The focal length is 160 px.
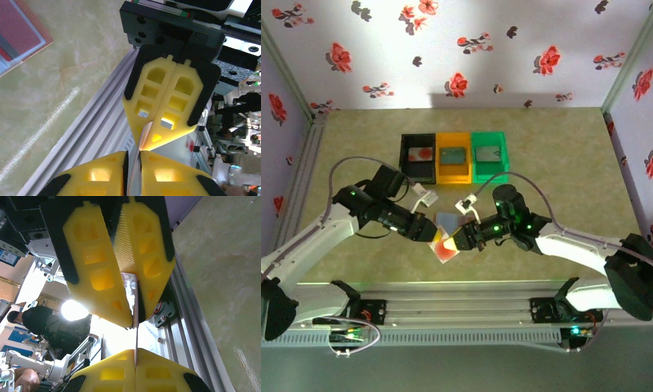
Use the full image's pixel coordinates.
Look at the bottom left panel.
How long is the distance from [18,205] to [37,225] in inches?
0.78

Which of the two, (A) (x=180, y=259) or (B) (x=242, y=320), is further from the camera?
(A) (x=180, y=259)

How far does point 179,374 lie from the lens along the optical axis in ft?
0.204

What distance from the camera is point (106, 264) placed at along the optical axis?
7.6cm

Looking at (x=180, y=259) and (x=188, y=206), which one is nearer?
(x=180, y=259)

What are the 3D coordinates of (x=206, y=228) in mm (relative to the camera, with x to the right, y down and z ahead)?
(183, -159, 382)

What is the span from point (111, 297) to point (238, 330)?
0.229 meters

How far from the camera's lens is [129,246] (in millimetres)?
85

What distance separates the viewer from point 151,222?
84mm

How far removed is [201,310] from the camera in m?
0.297

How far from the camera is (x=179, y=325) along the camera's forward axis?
1.094ft

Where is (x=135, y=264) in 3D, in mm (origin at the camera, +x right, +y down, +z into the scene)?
(2, -16, 83)

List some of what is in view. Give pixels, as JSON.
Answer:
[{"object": "thin credit card", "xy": [129, 292]}]

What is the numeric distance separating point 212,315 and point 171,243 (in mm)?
228

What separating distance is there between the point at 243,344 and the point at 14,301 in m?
0.996

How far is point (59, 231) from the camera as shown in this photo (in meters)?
0.069

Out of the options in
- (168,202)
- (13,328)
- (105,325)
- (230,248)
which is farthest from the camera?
(13,328)

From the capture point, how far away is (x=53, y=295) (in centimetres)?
347.7
